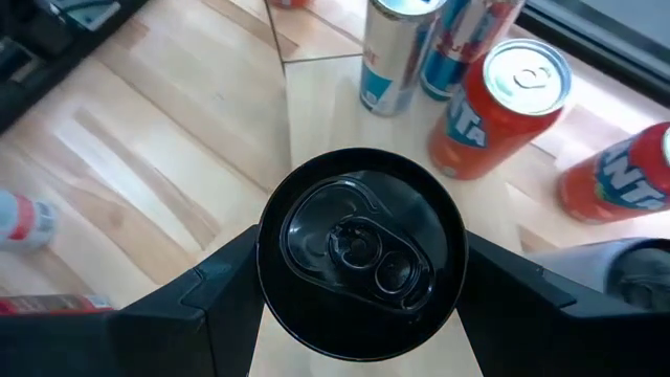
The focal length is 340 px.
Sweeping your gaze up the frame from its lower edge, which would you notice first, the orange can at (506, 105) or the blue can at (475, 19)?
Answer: the orange can
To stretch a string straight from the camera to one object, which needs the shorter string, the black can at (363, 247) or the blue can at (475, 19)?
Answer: the black can
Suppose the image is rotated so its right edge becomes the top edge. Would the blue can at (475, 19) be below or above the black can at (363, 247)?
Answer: above
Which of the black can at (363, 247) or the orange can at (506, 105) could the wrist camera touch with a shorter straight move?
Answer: the black can
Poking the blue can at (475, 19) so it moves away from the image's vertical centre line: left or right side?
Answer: left
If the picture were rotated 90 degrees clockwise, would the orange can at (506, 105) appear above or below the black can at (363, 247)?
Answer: below
